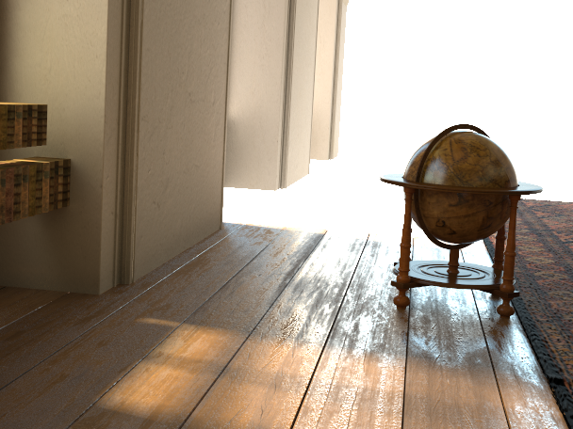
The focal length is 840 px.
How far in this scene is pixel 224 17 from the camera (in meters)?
9.26

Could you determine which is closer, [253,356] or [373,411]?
[373,411]

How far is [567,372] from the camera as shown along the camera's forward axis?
16.6ft

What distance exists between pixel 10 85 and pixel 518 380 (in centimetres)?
419

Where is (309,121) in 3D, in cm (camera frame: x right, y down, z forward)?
(47, -191, 1708)

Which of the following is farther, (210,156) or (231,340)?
(210,156)

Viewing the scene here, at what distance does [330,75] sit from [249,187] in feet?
26.9

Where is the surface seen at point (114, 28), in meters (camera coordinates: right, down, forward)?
(-1.30, -1.41, 6.25)

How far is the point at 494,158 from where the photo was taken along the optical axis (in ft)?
20.9

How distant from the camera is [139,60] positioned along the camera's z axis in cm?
659

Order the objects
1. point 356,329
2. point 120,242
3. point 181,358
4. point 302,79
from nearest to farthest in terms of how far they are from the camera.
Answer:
point 181,358 < point 356,329 < point 120,242 < point 302,79

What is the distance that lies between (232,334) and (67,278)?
1.62m

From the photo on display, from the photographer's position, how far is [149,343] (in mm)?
5241

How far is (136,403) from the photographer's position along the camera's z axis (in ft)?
13.9

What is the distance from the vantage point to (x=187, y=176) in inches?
325

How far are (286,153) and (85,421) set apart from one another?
10690 millimetres

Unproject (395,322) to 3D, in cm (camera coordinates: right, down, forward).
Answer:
(79, 78, 609)

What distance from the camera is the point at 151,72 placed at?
22.7 feet

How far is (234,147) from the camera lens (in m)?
14.1

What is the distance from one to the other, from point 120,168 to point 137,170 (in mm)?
160

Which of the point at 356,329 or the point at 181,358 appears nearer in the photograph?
the point at 181,358

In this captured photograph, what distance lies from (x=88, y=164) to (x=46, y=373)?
2.09 m

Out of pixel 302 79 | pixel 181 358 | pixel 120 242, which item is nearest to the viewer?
pixel 181 358
